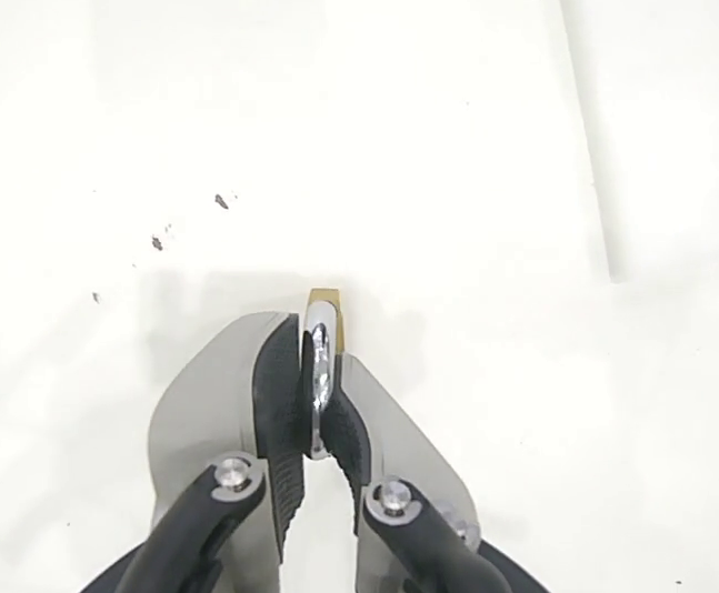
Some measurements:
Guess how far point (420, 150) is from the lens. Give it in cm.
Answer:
Around 17.8cm.
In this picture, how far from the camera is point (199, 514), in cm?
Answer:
About 7.8cm from the camera.
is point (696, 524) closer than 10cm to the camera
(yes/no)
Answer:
no
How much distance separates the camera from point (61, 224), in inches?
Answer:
The camera is 6.4in from point (61, 224).
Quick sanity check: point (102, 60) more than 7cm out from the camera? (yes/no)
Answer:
yes
